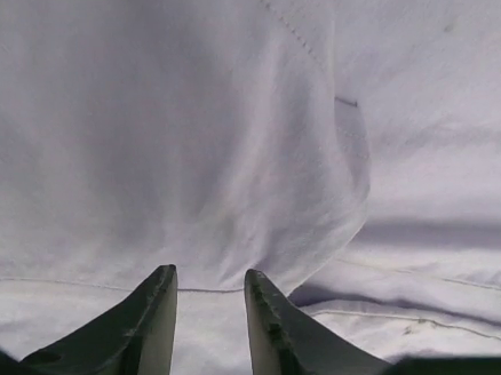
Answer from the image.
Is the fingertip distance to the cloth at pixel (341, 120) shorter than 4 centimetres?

no

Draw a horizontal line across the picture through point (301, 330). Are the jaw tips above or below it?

above

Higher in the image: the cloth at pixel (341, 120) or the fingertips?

the cloth at pixel (341, 120)

